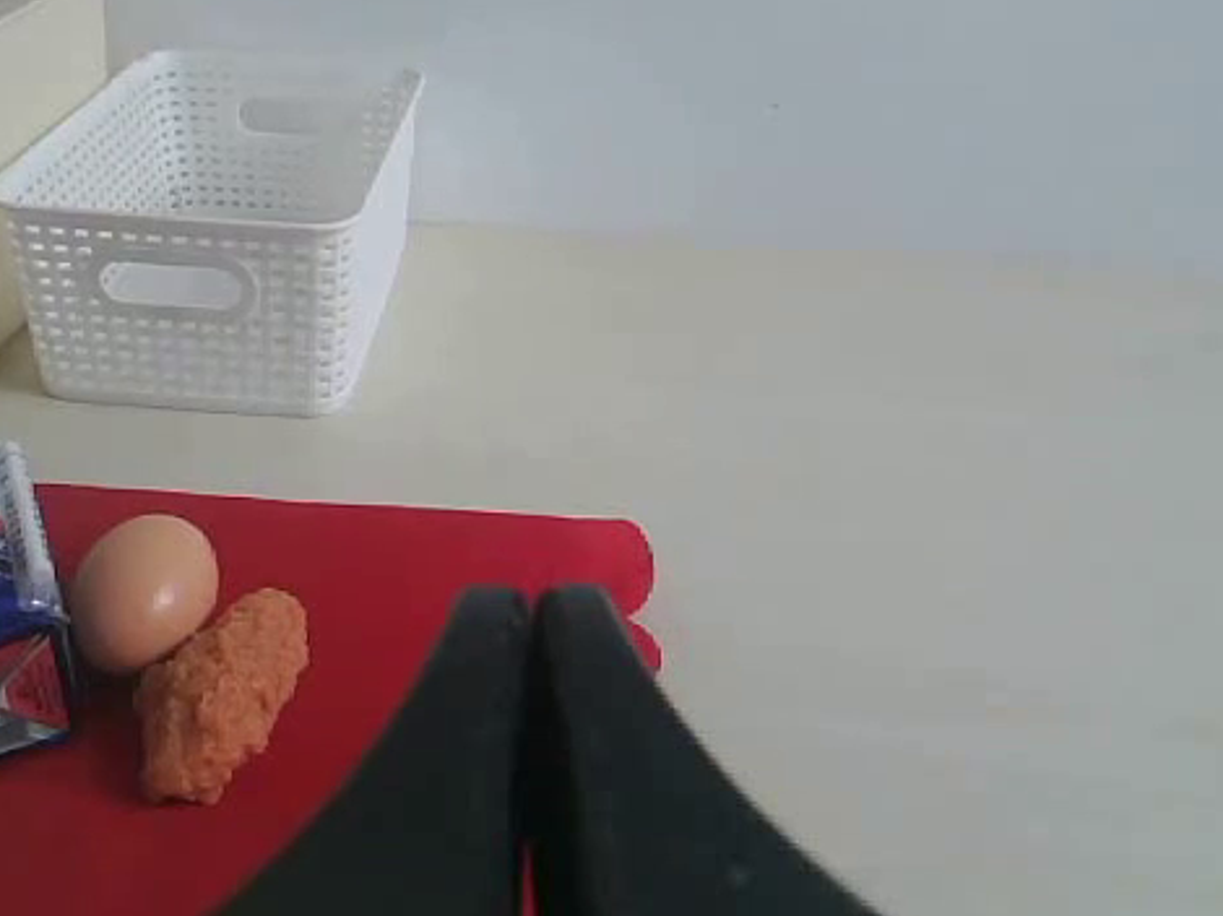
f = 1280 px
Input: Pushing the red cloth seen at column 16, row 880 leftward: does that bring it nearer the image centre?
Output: no
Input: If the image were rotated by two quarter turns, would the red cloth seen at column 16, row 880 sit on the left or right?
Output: right
